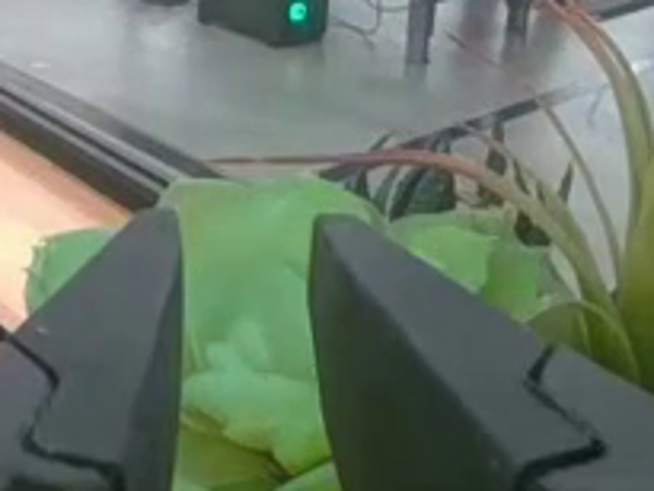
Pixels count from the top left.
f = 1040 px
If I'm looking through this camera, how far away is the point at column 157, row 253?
9.2 cm
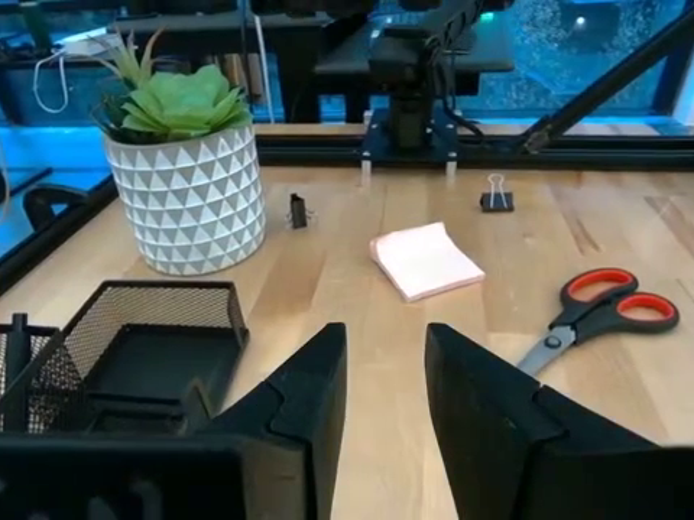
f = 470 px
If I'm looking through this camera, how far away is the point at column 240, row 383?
31.9 cm
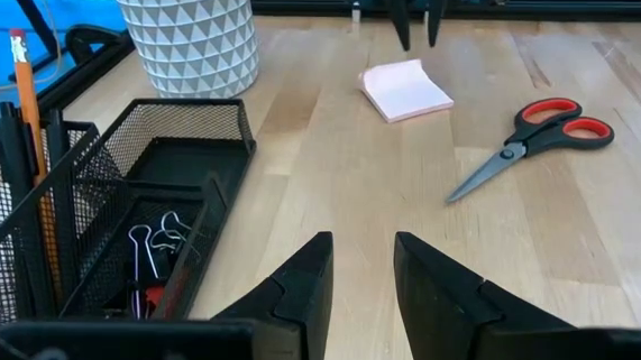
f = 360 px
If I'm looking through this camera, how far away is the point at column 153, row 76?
38.7 cm
